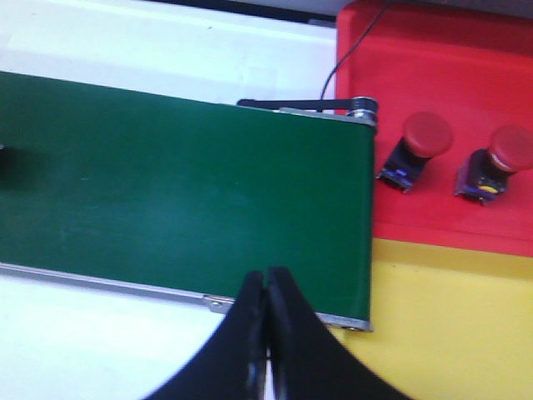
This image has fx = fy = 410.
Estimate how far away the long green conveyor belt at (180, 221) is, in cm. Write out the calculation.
Real size ≈ 14.3 cm
Opposite edges: (171, 288), (197, 102)
Apparent size = √((197 - 171)² + (288 - 102)²) = 188 px
Distance from the camera = focal length · real size / apparent size = 410 · 14.3 / 188 = 31.2 cm
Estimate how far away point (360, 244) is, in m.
0.29
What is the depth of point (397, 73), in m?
0.43
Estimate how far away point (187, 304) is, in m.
0.33
